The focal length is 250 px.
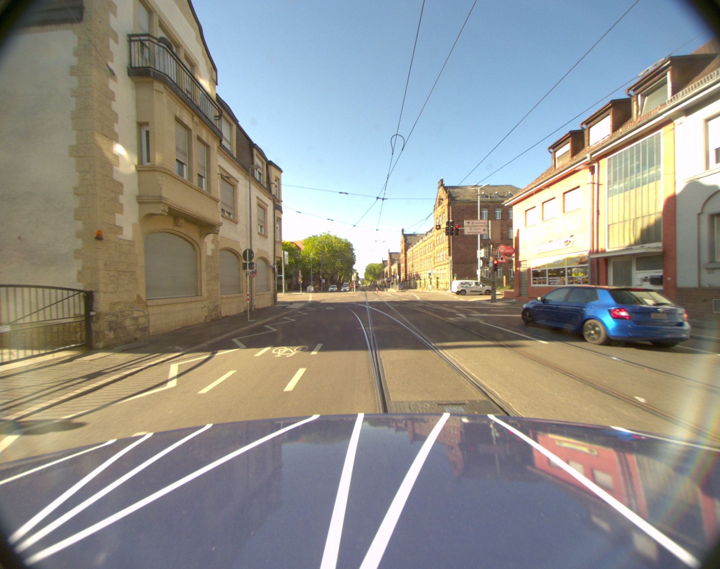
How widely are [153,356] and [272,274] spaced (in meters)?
13.2

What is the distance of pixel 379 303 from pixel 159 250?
14046 mm

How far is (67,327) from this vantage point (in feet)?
20.9

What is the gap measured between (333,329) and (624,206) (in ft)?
44.9

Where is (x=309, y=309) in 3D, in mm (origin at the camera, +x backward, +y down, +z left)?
(-16718, 1492, 3463)

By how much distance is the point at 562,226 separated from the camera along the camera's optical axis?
1444cm

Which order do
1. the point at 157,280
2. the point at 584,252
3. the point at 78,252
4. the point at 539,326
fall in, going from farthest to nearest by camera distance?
the point at 584,252 > the point at 157,280 > the point at 539,326 > the point at 78,252

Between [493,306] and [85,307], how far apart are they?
730 inches

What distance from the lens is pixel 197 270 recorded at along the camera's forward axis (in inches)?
406

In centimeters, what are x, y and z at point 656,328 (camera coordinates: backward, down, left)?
(-528, 85, -616)

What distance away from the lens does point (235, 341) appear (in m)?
8.09

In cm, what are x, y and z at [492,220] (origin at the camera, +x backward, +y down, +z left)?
(-4924, -1304, -2563)

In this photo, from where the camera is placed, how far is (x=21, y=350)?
630 centimetres

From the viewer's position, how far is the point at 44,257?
6341 mm

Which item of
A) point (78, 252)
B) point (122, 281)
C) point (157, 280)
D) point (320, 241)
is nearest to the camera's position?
point (78, 252)

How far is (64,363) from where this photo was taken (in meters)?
5.74

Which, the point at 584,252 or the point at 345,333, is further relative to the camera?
the point at 584,252

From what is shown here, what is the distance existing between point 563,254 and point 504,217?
40.1 m

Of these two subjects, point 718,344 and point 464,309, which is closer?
point 718,344

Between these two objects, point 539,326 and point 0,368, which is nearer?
point 0,368

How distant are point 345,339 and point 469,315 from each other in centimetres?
670

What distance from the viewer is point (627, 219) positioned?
35.9 feet

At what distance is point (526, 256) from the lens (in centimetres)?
1778
